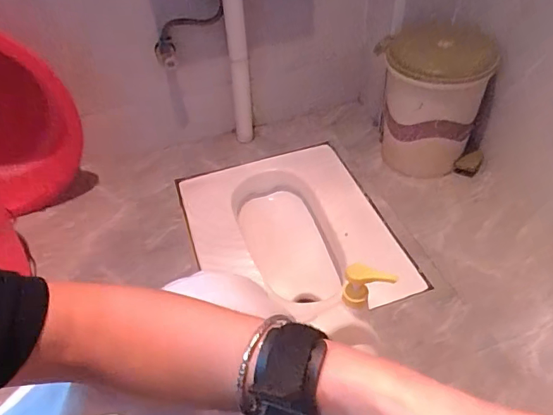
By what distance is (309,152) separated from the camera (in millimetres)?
1240

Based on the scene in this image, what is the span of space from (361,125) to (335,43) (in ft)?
0.828

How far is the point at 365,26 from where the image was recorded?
1.200m

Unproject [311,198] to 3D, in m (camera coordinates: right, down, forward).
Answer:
(0.092, -0.024, 1.158)

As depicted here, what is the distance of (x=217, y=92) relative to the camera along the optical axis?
3.917 feet

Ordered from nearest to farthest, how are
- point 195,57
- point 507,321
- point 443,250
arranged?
point 507,321, point 443,250, point 195,57

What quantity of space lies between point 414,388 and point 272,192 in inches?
40.33

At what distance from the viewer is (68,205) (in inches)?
45.03

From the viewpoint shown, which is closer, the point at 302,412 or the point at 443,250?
the point at 302,412

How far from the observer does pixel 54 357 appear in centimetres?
26.7

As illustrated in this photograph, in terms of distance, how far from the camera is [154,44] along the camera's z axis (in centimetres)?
105.7

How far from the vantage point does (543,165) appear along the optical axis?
1003 millimetres

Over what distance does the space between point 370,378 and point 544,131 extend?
98.9 centimetres

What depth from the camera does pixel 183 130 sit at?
1.297 m

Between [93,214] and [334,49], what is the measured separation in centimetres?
79.0

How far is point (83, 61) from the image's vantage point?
43.41 inches

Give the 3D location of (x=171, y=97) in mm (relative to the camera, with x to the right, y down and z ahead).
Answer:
(-283, -297, 1193)

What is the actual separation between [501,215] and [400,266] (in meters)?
0.286

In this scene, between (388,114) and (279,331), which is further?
(388,114)

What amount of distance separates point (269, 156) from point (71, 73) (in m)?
0.557

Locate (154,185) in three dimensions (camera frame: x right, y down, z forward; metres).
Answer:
(-0.317, -0.057, 1.156)

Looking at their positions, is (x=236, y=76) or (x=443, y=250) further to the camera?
(x=236, y=76)

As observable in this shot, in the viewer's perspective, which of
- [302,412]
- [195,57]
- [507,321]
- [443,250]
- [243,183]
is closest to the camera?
[302,412]
